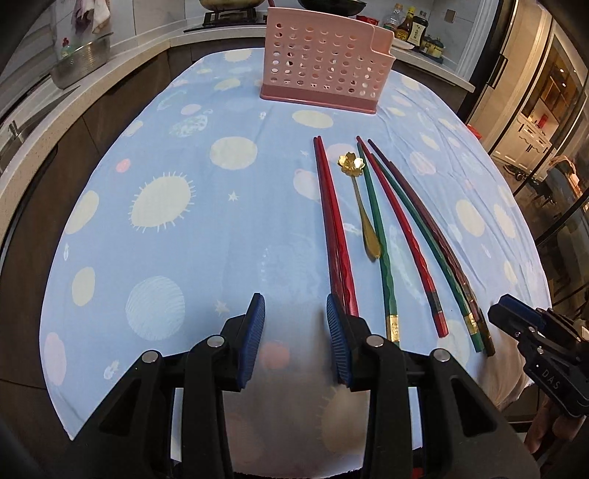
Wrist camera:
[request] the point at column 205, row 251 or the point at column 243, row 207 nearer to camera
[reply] the point at column 205, row 251
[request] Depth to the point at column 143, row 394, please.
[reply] 46 mm
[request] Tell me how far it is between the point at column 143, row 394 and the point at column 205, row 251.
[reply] 118 mm
